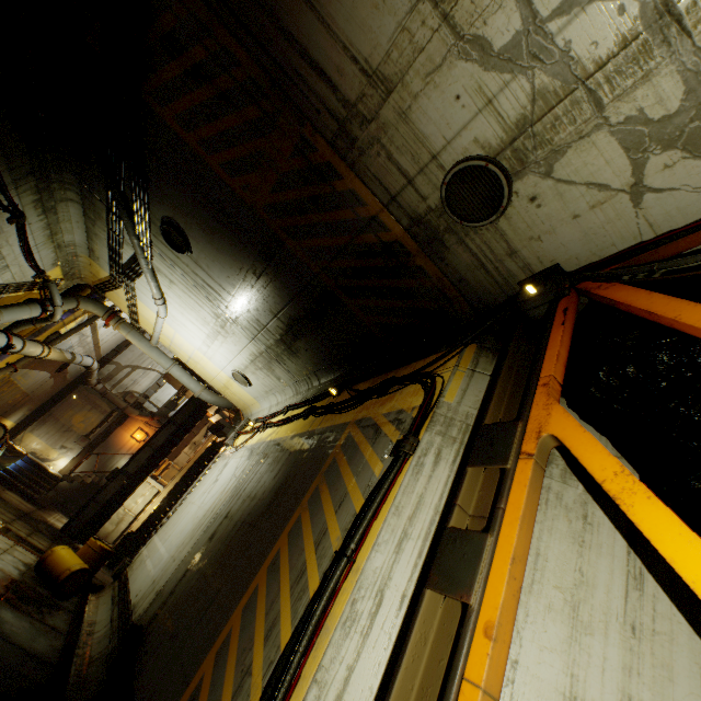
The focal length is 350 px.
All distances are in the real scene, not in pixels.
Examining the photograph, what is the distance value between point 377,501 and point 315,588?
1.05 m

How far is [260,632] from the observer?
373 cm

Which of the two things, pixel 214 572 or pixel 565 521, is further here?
pixel 214 572

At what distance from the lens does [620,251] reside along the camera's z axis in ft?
12.8

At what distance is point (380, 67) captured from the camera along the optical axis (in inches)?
150

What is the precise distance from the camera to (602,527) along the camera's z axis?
3.25m

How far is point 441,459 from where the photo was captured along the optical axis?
388 centimetres

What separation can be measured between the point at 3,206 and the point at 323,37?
27.7ft

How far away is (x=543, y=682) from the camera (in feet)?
8.55

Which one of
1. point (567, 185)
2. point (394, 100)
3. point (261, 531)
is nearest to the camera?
point (567, 185)

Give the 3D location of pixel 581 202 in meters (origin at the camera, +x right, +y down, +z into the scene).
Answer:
(2.48, -1.60, 3.77)

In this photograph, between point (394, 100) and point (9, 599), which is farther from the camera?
point (9, 599)

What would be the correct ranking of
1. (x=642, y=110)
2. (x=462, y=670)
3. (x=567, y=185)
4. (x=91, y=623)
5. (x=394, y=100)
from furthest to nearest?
(x=91, y=623) → (x=394, y=100) → (x=567, y=185) → (x=642, y=110) → (x=462, y=670)

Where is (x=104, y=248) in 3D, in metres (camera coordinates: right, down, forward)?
(-7.34, -3.06, 10.47)

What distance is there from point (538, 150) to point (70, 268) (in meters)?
14.3

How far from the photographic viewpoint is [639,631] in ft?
8.98

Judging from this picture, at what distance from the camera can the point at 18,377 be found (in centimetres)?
1527

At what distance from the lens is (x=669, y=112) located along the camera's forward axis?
301 centimetres

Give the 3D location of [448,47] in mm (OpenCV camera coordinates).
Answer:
(959, -2962, 3428)

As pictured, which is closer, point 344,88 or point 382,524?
point 382,524

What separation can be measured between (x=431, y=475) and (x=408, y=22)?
4.60 meters

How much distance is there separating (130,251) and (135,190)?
2.94m

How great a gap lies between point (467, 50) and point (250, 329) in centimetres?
756
